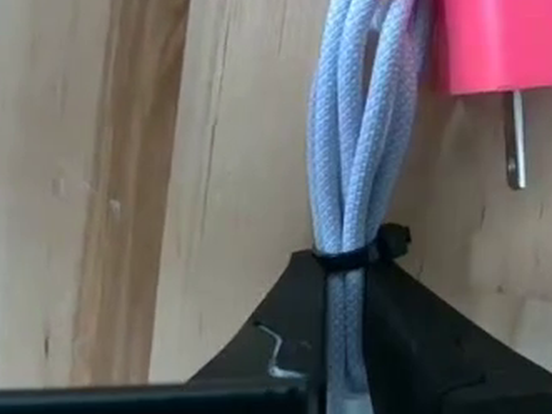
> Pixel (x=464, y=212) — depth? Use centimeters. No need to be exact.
11 cm
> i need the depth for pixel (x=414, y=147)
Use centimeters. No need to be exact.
11 cm
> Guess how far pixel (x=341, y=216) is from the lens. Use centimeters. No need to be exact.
10 cm
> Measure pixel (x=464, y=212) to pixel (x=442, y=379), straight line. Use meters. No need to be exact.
0.06 m
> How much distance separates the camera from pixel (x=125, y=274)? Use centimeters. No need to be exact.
12 cm
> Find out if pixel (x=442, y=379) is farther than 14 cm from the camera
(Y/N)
N
